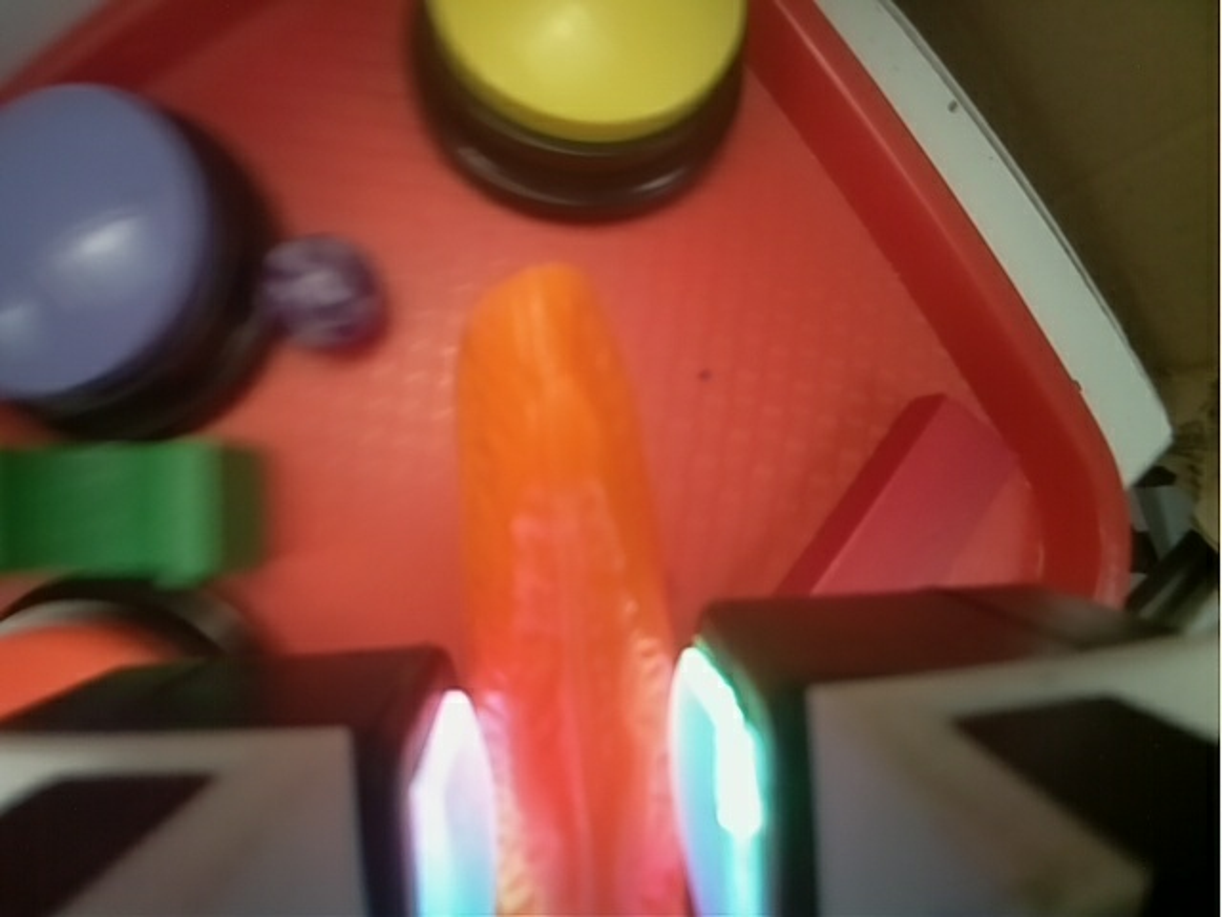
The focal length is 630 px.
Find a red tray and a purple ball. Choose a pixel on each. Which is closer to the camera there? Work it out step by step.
Red tray: at (821, 287), depth ~ 17.7 cm
Purple ball: at (319, 291), depth ~ 13.6 cm
Compare the depths: 13.6 < 17.7
Closer to the camera: purple ball
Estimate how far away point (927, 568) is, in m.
0.164
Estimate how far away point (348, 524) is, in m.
0.160
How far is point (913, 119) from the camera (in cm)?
18.6
